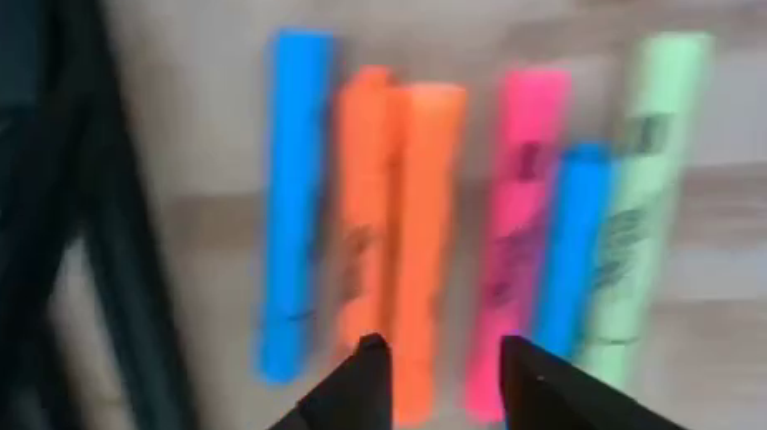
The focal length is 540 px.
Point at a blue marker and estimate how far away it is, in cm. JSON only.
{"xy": [303, 52], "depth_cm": 16.2}
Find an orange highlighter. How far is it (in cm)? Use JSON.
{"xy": [436, 100], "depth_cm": 16.0}
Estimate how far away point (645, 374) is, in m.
0.20
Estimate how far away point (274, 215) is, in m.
0.18
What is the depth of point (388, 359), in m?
0.10
